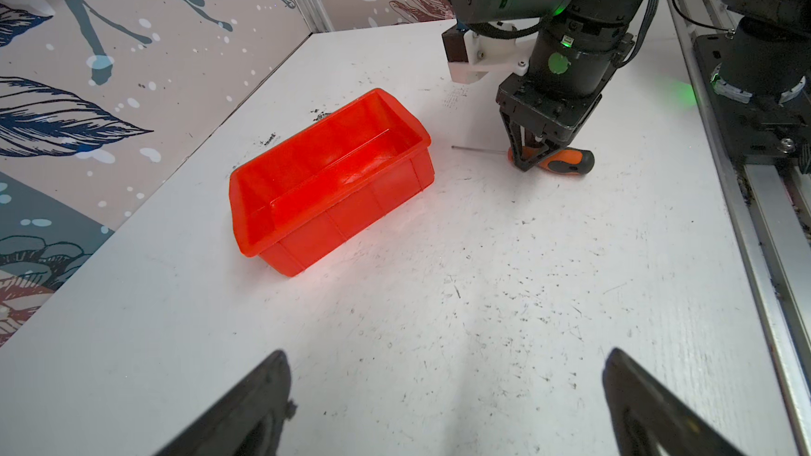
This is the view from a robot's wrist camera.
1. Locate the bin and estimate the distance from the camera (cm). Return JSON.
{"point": [351, 226], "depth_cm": 31.2}
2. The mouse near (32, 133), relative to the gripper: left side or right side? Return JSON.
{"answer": null}
